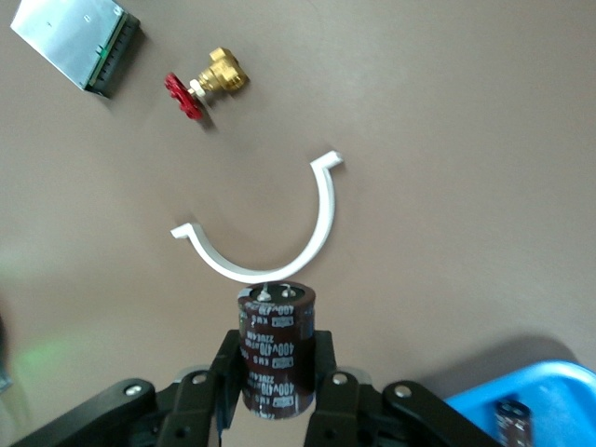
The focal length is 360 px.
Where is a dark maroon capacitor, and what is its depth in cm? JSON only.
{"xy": [277, 345], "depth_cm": 13.2}
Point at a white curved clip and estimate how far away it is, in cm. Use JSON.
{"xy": [305, 255], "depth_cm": 35.3}
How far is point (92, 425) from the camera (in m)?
0.093
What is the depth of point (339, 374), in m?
0.120
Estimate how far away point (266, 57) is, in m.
0.372
